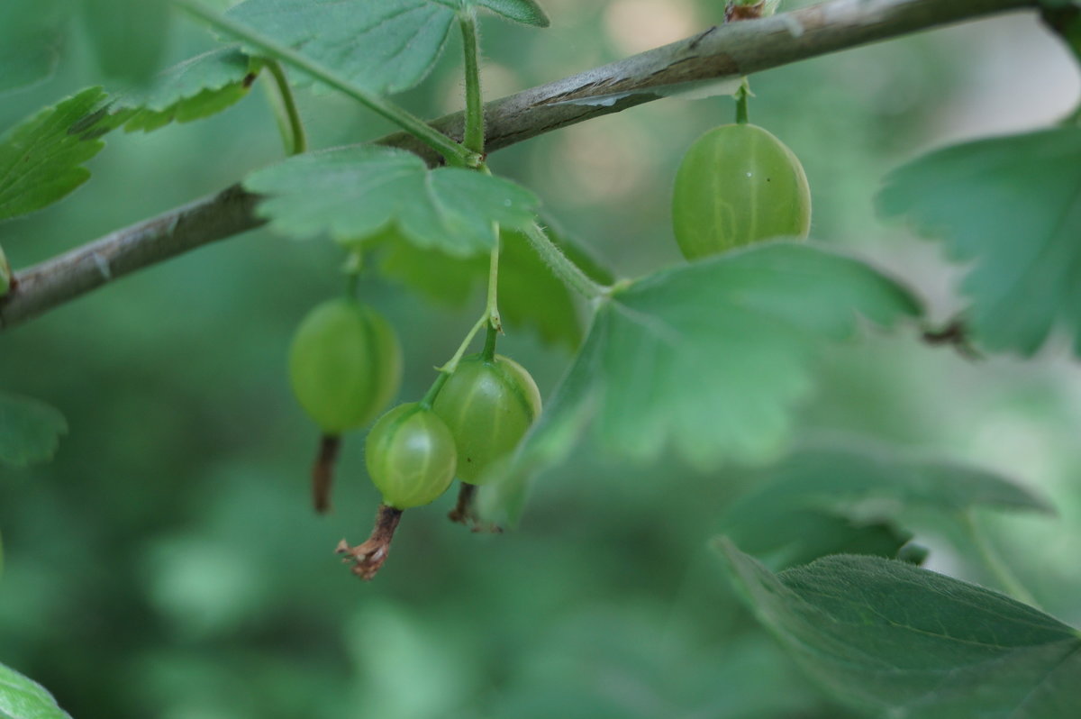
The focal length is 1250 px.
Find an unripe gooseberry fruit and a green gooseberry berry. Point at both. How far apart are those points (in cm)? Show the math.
Unripe gooseberry fruit: at (739, 191), depth ≈ 12.9 cm
Green gooseberry berry: at (486, 411), depth ≈ 12.9 cm
Gap in the image plane ≈ 3.4 cm
Depth gap = 12.9 - 12.9 = 0.0 cm
Straight-line distance = √(gap in the image plane² + depth gap²) = √(3.4² + 0.0²) = 3.4 cm
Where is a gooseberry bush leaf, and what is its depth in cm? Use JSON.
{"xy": [704, 359], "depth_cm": 10.9}
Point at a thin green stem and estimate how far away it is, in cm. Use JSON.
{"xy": [472, 82], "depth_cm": 12.7}
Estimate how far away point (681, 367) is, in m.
0.110
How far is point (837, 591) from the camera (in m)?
0.126
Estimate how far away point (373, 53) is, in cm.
13.5
